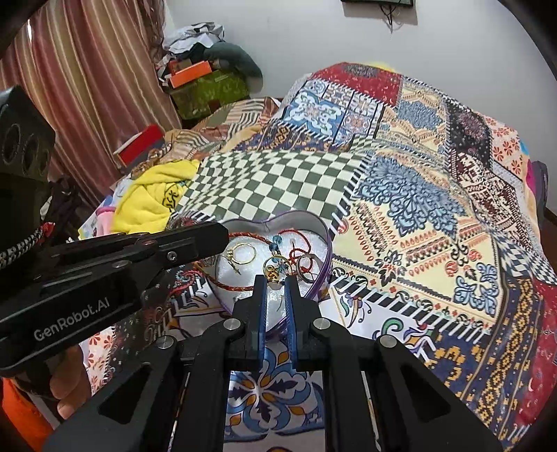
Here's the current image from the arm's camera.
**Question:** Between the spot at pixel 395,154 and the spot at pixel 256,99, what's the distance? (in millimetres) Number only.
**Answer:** 844

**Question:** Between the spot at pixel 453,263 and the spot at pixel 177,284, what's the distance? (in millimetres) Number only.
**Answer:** 250

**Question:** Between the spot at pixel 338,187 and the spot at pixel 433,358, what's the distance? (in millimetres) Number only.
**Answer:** 174

